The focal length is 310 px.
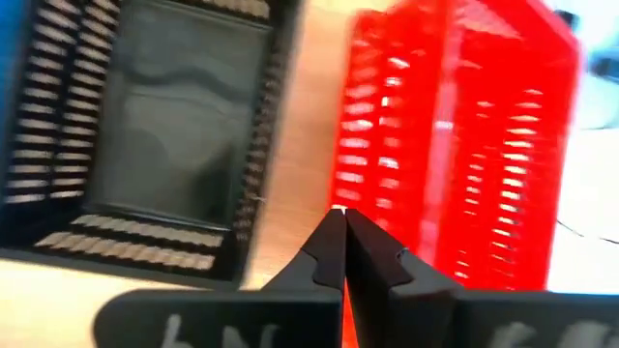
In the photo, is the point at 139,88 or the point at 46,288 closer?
the point at 139,88

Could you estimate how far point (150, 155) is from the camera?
0.623 feet

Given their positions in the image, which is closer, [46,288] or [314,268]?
[314,268]

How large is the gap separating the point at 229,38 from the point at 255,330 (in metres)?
0.20

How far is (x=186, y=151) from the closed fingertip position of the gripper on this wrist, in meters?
0.13

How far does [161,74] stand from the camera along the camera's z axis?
18.9 cm

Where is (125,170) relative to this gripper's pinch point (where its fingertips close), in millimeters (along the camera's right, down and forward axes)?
(-123, -20, 79)

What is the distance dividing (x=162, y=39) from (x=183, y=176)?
0.09 meters

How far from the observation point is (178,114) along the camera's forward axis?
0.19m

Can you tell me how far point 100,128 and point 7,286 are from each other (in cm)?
25.4

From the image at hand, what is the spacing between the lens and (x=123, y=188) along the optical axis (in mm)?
189

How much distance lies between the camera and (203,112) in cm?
19.5

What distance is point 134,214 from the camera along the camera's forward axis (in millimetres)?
191

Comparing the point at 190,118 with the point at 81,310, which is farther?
the point at 81,310

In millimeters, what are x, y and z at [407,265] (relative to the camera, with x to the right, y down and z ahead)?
(21, 20, 68)

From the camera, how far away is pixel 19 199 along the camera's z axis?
5.61 inches

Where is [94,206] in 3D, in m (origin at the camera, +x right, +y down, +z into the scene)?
(-0.130, 0.020, 0.187)

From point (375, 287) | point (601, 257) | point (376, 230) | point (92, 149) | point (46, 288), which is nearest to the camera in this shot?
point (375, 287)

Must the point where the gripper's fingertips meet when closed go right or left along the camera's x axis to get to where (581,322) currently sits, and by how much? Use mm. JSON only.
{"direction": "right", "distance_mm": 21}

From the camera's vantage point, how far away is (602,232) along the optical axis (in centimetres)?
116.6

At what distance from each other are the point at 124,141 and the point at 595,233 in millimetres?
1532

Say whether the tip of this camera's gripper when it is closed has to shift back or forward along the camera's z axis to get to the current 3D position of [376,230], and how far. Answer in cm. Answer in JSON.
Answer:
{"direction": "back", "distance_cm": 2.1}

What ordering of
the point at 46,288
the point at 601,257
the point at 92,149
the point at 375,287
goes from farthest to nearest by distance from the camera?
the point at 601,257 → the point at 46,288 → the point at 92,149 → the point at 375,287

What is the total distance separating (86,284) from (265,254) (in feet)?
0.70

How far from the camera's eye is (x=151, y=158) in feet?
0.62

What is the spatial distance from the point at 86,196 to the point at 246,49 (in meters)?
0.13

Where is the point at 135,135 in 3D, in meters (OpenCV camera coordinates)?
(-0.105, -0.023, 0.188)
